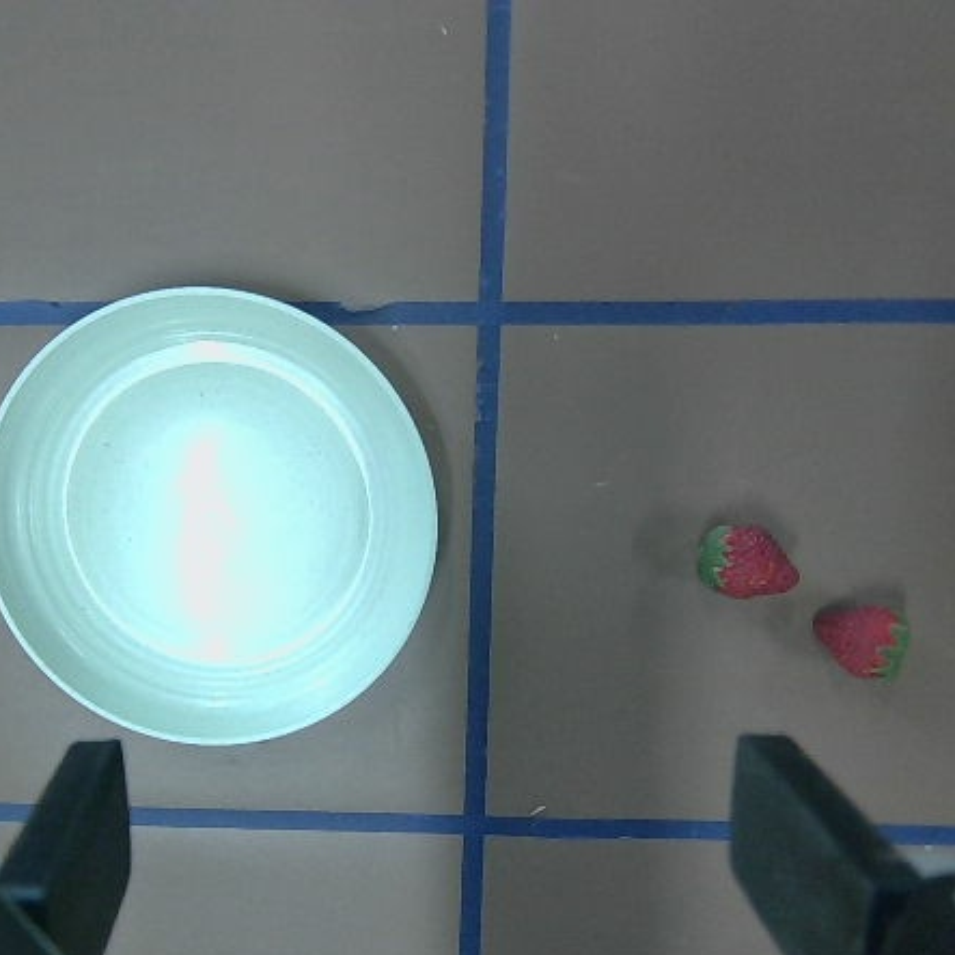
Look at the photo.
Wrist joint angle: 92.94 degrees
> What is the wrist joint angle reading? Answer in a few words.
92.94 degrees
> How much space is there between your fingertips and the plate near [208, 511]? I need it in cm.
30 cm
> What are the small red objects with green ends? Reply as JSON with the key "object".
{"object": "strawberries"}
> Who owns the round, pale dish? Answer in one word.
Unknown
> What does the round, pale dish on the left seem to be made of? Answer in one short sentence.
It seems to be made of plastic.
